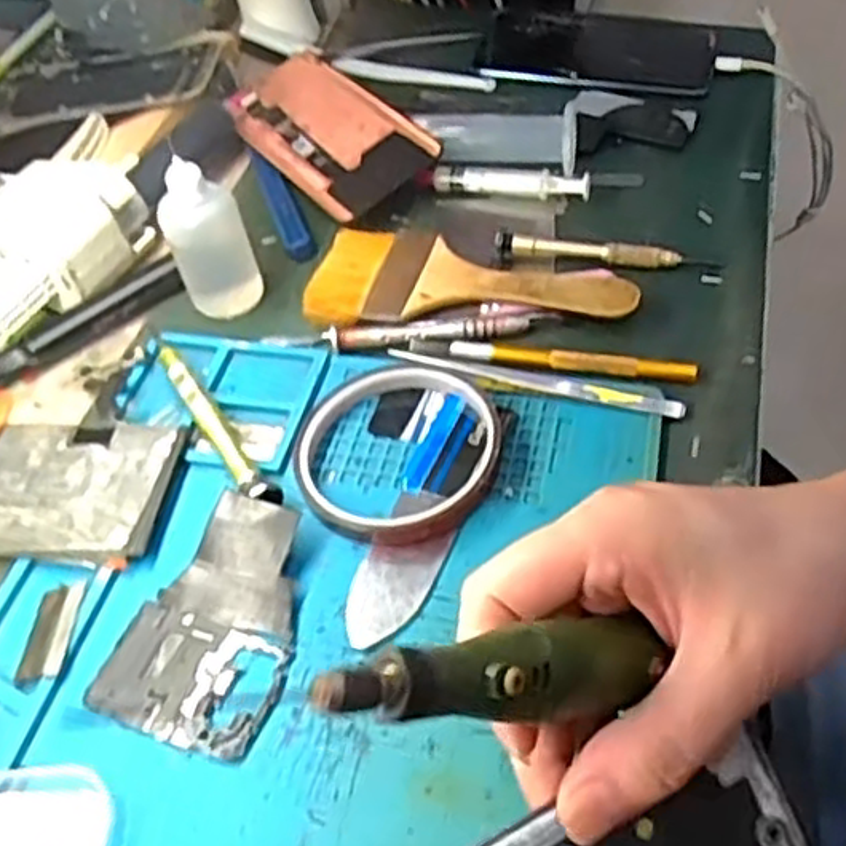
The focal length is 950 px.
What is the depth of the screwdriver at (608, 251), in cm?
49.4
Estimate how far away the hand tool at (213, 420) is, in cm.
42.0
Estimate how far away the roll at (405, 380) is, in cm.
41.0
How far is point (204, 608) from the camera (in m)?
0.348
